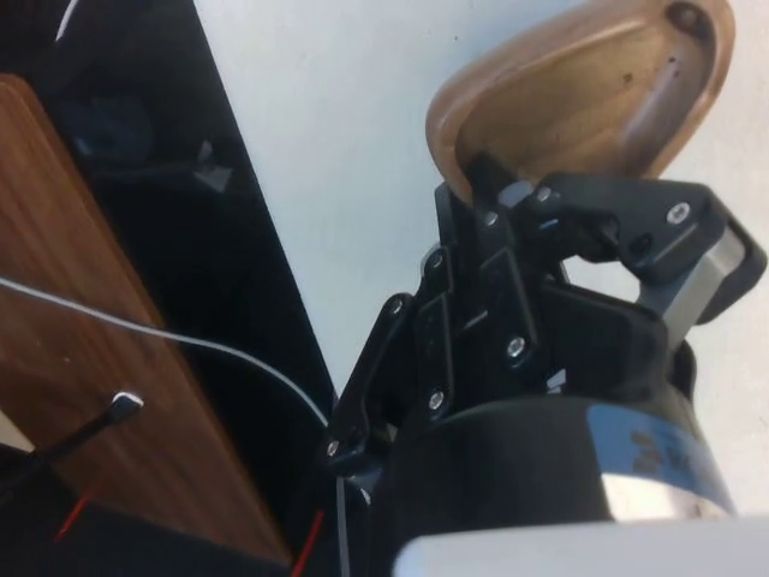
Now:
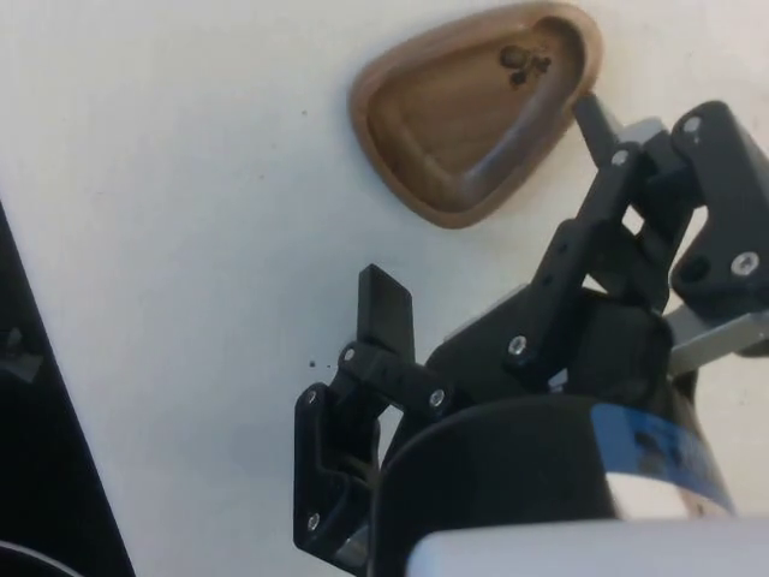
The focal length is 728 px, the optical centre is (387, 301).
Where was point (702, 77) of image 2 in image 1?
out of view
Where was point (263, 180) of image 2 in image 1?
[456, 42]
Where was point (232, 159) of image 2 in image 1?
[425, 20]
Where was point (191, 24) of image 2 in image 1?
out of view
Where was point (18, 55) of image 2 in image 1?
out of view
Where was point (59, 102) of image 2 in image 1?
out of view
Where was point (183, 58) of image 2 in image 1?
out of view
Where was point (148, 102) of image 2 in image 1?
out of view
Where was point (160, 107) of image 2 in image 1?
out of view
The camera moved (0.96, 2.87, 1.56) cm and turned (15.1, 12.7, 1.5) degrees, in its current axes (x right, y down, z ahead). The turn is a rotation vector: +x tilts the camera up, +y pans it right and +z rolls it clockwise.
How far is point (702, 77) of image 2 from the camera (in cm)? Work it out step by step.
In image 1: out of view, so can't triangulate
Depth: about 27.5 cm
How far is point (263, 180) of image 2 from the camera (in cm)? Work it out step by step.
In image 1: (456, 42)
Lens distortion: small
Corrected for the turn = (456, 42) rotated by (-15.1, -12.7, -1.5) degrees = (290, 244)
Shift in y = 244 - 180 = 64 px
Pixels from centre = 244 - 301 = -57 px
Depth = (focal length * move down - pixels from centre * move ahead) / shift = (728 * 2.87 - (-57) * 1.56) / 64 = (2089.36 - (-88.92)) / 64 = 2178.28 / 64 = 34.0 cm
